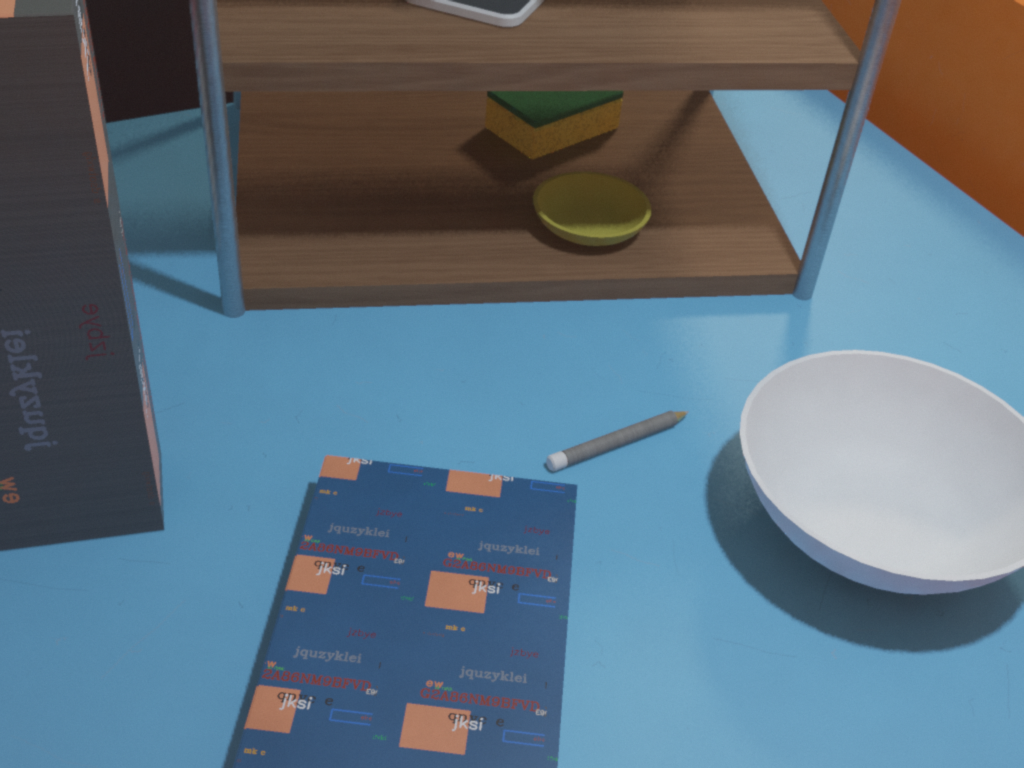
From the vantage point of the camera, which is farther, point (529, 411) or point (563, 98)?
point (563, 98)

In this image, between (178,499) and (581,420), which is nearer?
(178,499)

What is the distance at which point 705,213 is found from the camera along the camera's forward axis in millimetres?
859

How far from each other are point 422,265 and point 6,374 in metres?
0.309

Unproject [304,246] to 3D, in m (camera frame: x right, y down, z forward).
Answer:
(-0.137, -0.091, 0.794)

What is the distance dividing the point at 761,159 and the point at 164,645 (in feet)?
1.994

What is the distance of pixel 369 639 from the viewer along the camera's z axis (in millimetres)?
557

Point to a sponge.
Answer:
(551,118)

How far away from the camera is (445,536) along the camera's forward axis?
0.607 m

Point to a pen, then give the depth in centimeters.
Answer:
[614,439], 69.1 centimeters

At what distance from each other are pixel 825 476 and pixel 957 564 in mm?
87

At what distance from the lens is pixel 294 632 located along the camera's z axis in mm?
557

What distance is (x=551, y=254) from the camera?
0.807 m

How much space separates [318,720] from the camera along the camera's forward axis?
1.718ft

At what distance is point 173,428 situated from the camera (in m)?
0.683

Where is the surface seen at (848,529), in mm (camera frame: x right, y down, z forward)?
(184, 79, 658)

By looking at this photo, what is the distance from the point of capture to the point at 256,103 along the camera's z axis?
3.045 ft

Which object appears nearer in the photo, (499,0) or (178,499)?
(178,499)

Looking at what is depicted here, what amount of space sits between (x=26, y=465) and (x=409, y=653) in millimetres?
205
